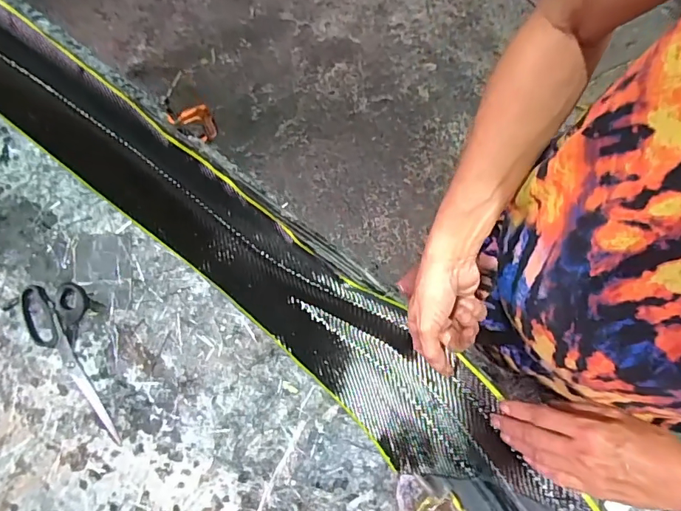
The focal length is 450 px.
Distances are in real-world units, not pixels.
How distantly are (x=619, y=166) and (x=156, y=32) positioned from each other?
1750 millimetres

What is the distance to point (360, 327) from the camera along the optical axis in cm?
53.2

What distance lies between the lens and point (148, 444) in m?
0.592

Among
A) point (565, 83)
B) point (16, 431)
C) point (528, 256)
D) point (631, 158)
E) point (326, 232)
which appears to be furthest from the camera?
point (326, 232)

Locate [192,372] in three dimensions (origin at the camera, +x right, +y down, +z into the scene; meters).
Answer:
(-0.200, 0.158, 0.608)

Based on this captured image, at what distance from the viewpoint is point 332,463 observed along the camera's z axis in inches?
23.21

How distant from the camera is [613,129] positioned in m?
0.287

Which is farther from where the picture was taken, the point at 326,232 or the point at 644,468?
the point at 326,232

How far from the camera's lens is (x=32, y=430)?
587 millimetres

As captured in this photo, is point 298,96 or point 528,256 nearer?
point 528,256

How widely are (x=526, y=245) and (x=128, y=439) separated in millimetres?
546

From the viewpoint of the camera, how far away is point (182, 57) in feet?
5.335

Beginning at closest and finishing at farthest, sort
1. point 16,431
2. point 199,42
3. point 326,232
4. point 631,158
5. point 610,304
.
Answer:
point 631,158 → point 610,304 → point 16,431 → point 326,232 → point 199,42

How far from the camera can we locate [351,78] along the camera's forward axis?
158.7 centimetres

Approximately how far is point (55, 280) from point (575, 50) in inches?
26.68

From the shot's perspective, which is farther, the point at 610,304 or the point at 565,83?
the point at 565,83

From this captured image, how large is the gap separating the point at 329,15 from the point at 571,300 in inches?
63.07

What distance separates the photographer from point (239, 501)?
1.913ft

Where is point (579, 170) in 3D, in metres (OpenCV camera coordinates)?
(0.179, -0.064, 0.336)

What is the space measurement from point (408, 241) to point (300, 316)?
945 millimetres

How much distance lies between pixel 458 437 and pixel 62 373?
515 mm

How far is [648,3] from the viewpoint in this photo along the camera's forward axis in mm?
277

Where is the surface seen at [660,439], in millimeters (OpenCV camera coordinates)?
(271, 155, 380)
